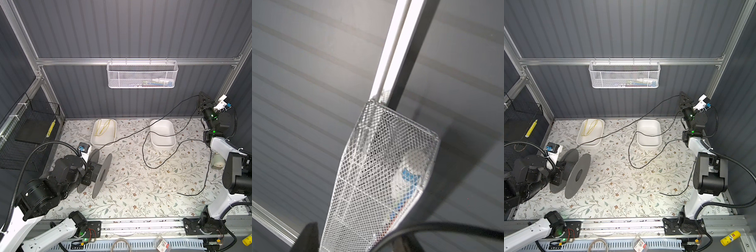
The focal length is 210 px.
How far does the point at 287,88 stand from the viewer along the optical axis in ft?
1.40

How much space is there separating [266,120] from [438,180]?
43.6cm

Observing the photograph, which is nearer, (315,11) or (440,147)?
(315,11)

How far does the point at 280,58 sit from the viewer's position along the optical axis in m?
0.39

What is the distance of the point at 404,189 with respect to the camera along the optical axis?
26.9 centimetres

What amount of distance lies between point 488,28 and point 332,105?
0.915 ft

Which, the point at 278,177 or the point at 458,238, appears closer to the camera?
the point at 458,238

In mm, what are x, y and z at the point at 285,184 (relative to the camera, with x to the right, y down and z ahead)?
(-322, 188, 696)

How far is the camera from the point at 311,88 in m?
0.40

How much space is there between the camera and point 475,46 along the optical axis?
0.27 meters

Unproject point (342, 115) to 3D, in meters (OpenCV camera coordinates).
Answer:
(-0.073, -0.020, 0.411)

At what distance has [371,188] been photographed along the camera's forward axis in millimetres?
281

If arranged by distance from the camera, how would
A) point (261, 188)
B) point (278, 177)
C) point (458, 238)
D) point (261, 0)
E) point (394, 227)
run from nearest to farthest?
point (394, 227), point (261, 0), point (458, 238), point (278, 177), point (261, 188)

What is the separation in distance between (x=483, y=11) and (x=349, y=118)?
0.27m

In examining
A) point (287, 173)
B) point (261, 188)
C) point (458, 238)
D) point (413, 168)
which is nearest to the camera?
point (413, 168)

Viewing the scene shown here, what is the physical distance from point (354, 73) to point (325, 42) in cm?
6.7

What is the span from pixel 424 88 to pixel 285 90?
0.964 ft

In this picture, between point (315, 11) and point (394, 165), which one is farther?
point (315, 11)

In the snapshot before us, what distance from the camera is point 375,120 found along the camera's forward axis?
301 millimetres

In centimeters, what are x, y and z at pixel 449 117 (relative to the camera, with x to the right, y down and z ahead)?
(10.7, -1.3, 33.0)

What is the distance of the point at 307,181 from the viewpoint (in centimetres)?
61.9

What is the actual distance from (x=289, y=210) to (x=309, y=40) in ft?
2.24

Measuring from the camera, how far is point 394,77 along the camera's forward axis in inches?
11.67
